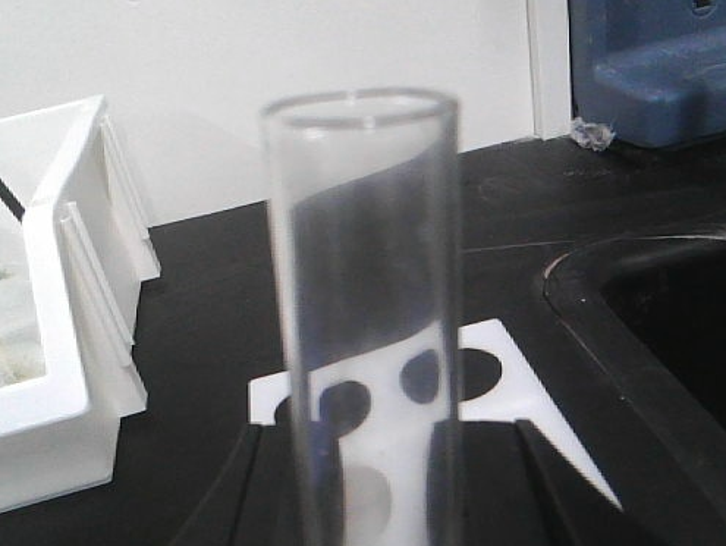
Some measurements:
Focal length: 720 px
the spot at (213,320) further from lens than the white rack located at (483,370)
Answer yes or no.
Yes.
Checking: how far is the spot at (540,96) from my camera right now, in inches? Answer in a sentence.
From the lens, the spot at (540,96) is about 21.4 inches away.
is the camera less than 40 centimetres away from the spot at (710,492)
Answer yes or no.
Yes.
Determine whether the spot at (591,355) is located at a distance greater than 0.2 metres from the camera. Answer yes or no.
Yes.
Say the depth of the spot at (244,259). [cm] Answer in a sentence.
The estimated depth of the spot at (244,259) from the camera is 47.0 centimetres.
